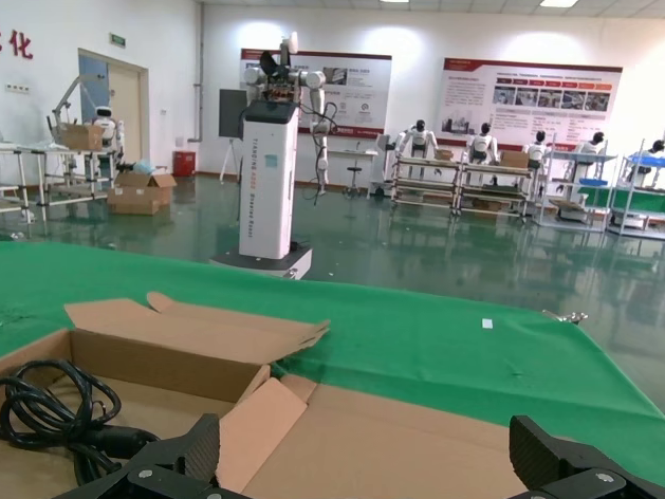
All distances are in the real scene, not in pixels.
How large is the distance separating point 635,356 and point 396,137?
191.75 inches

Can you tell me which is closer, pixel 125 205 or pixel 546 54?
pixel 125 205

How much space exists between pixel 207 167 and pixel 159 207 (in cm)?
242.1

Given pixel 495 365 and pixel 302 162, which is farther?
pixel 302 162

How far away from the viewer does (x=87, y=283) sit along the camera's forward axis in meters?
0.743

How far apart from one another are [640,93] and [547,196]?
1980mm

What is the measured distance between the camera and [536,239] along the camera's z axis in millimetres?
4949

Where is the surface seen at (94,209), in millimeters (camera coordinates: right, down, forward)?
(-2809, -469, 4864)

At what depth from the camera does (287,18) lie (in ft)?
21.501

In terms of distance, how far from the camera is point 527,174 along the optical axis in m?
5.760

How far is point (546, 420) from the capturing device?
0.456 meters

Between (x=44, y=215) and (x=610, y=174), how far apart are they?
704.7cm

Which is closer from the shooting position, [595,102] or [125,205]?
[125,205]

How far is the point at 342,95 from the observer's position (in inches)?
259.18

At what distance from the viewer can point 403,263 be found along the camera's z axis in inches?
146.47

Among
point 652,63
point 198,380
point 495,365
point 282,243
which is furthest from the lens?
point 652,63

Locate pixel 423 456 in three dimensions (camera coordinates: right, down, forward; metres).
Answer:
(0.084, 0.192, 0.381)

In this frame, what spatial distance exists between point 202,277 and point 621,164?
253.79 inches

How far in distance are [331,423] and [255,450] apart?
0.099 m

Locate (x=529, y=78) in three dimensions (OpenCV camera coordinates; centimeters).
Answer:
(290.4, -252.4, 608.0)

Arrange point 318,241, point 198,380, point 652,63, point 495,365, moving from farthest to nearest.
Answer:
point 652,63, point 318,241, point 495,365, point 198,380

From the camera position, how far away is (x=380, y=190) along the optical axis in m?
6.698

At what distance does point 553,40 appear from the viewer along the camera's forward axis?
5.957 m
